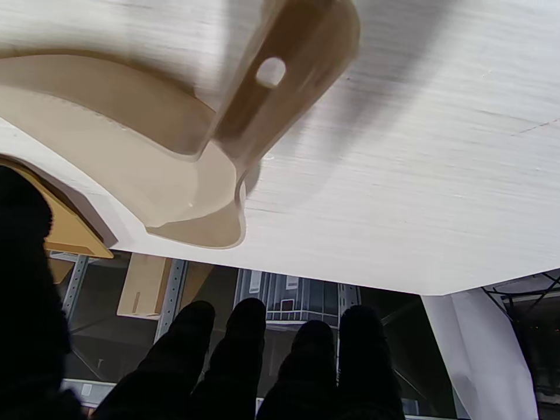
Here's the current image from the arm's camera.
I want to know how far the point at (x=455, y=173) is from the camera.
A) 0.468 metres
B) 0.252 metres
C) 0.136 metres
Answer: B) 0.252 metres
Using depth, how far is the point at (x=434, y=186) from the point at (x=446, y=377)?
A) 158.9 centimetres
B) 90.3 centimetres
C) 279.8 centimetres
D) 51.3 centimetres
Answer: D) 51.3 centimetres
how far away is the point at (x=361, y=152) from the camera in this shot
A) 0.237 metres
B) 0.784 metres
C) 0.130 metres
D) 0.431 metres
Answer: A) 0.237 metres
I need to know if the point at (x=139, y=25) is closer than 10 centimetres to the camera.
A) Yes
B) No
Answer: B) No
